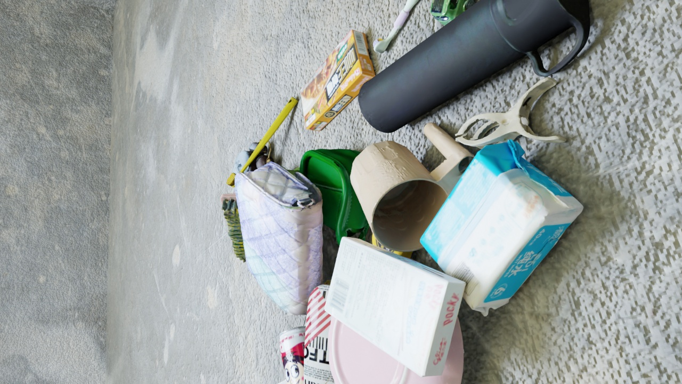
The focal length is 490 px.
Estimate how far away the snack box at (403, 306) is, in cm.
47.2
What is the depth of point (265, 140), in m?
0.835
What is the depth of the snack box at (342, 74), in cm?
71.5
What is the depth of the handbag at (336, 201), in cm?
65.6
